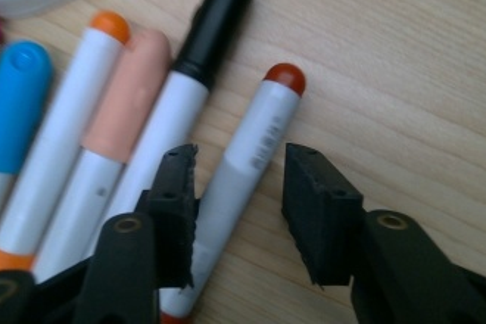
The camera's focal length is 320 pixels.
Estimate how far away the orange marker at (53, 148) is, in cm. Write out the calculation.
Actual size ~ 1.5 cm
Opposite edges: (34, 140), (75, 157)
Apparent size = sqrt((75 - 34)**2 + (157 - 140)**2) = 44 px
Distance = focal length * actual size / apparent size = 320 * 1.5 / 44 = 10.9 cm
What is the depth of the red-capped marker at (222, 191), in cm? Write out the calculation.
Actual size ~ 1.4 cm
Opposite edges: (208, 184), (246, 203)
Apparent size = sqrt((246 - 208)**2 + (203 - 184)**2) = 42 px
Distance = focal length * actual size / apparent size = 320 * 1.4 / 42 = 10.7 cm
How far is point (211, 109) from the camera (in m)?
0.120
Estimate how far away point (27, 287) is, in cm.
5.4
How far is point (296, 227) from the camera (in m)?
0.085
